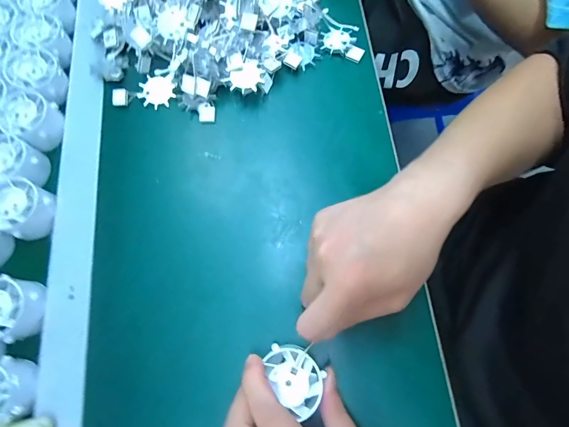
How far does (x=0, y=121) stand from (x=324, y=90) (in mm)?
327

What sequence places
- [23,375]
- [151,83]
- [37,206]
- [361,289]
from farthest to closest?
[151,83] > [37,206] > [23,375] > [361,289]

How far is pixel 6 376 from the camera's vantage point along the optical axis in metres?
0.266

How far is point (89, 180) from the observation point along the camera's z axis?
0.336 meters

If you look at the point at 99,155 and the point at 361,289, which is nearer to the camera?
the point at 361,289

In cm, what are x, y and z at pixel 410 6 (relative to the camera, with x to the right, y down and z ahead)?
(19.8, -32.5, 53.2)

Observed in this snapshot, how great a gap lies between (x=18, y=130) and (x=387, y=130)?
0.366 m

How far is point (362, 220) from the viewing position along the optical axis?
24.6 centimetres

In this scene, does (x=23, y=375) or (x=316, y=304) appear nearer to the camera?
(x=316, y=304)

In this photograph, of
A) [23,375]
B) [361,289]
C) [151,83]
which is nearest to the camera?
[361,289]

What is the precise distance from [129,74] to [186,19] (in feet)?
0.280

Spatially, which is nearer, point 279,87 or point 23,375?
point 23,375

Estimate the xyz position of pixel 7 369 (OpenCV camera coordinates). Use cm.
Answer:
(-22.1, 12.4, 27.0)

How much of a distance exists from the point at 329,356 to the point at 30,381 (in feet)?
0.813

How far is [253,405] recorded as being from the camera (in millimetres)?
224

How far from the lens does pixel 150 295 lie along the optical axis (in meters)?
0.320

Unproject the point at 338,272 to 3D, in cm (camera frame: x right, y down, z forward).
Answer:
(3.8, 4.1, 23.7)

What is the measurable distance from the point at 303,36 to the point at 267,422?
1.190ft

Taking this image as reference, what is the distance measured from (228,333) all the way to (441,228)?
0.723 ft

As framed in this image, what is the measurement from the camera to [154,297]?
321 millimetres

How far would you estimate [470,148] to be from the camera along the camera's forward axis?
27.2cm

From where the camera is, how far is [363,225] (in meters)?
0.243

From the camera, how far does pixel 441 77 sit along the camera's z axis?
1.871 ft
